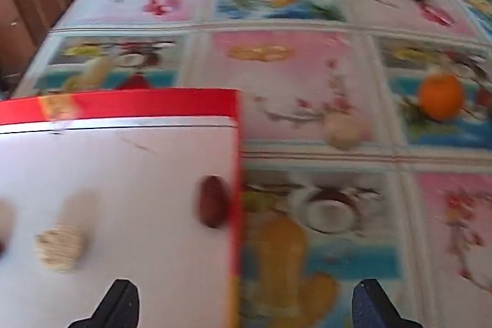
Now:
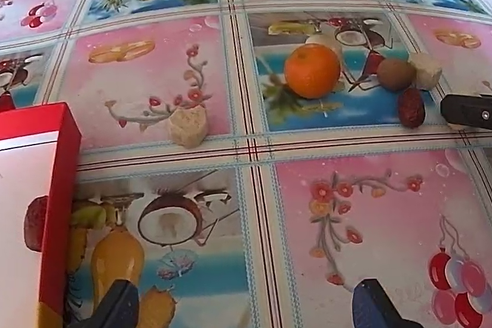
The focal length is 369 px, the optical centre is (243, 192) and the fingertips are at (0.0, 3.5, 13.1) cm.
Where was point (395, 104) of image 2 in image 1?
out of view
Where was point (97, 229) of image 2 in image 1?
[259, 213]
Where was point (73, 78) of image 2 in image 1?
[215, 70]
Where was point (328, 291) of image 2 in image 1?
[460, 284]
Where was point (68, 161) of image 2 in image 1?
[237, 146]
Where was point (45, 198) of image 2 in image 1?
[217, 177]
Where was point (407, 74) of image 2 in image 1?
out of view
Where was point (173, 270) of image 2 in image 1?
[336, 257]
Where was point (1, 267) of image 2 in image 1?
[158, 240]
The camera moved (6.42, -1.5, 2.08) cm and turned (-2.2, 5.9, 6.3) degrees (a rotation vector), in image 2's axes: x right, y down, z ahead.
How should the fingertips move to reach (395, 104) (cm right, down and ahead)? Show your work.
Match in image 1: out of view, so can't triangulate
Depth by eye ≈ 21.9 cm
Right of the camera ≈ 9.8 cm
Down from the camera ≈ -5.7 cm
From the fingertips = (right, down, depth) - fingertips = (9.8, -5.7, 21.9) - (0.0, 3.5, 13.1) = (9.8, -9.2, 8.8) cm
If I closed now, would that point be between the fingertips? no
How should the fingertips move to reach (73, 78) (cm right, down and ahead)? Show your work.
Match in image 1: (215, 70)
Lens distortion: too large to triangulate
Depth by eye ≈ 23.6 cm
Right of the camera ≈ -12.2 cm
Down from the camera ≈ -8.2 cm
From the fingertips = (right, down, depth) - fingertips = (-12.2, -8.2, 23.6) - (0.0, 3.5, 13.1) = (-12.2, -11.7, 10.5) cm
If I closed now, would that point be between the fingertips? no
